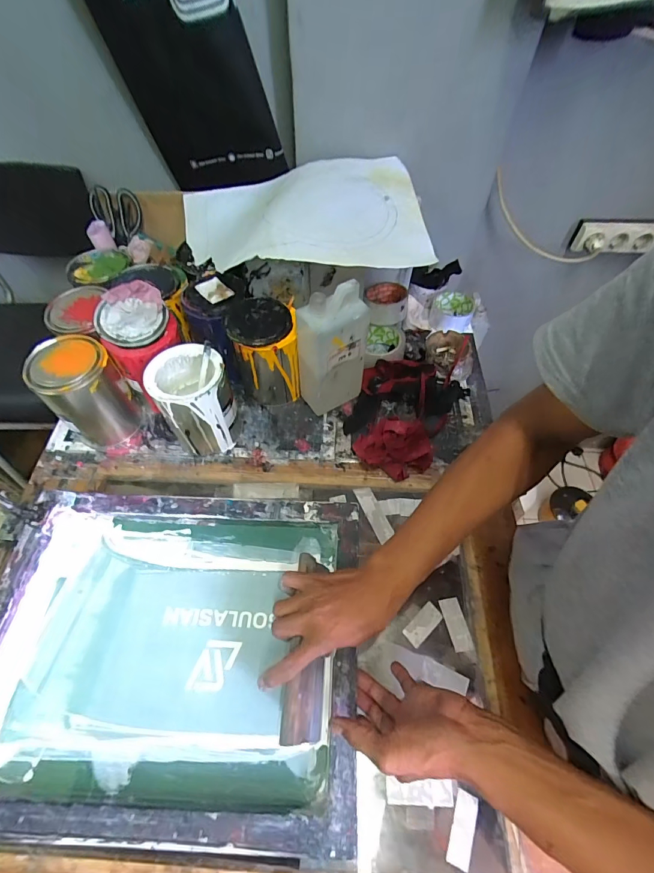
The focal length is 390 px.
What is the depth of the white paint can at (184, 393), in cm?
60.4
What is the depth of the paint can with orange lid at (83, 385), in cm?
61.2
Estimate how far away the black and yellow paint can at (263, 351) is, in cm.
64.9
